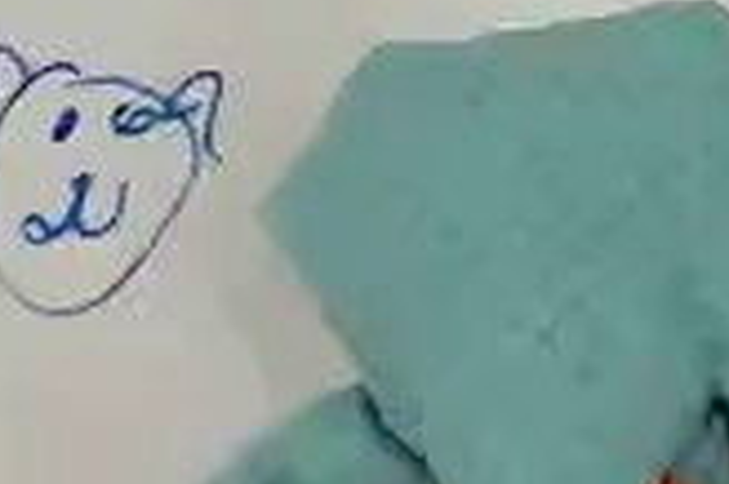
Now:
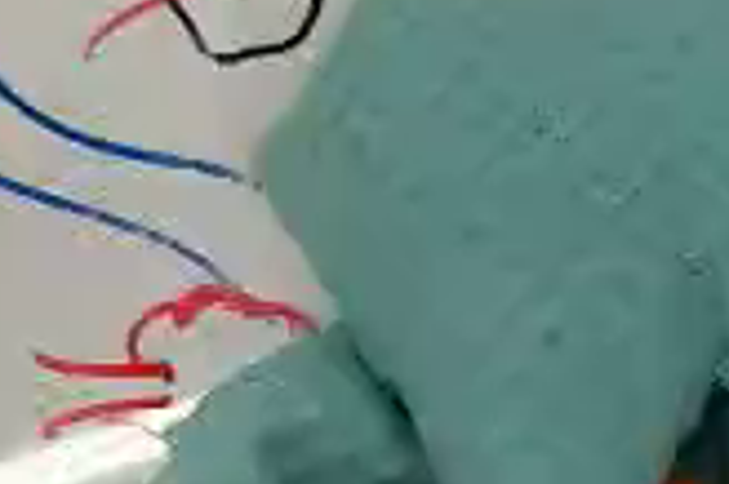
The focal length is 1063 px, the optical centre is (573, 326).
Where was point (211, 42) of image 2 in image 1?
out of view
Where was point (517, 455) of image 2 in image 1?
moved
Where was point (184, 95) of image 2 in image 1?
out of view
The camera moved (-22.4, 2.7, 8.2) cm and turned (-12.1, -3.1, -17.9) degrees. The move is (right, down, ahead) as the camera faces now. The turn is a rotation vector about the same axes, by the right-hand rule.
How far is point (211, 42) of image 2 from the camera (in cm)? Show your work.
Same point in image 1: out of view, so can't triangulate
Depth ≈ 23.5 cm
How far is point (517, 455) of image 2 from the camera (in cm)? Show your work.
Same point in image 1: it moved, so can't triangulate
Depth ≈ 14.4 cm
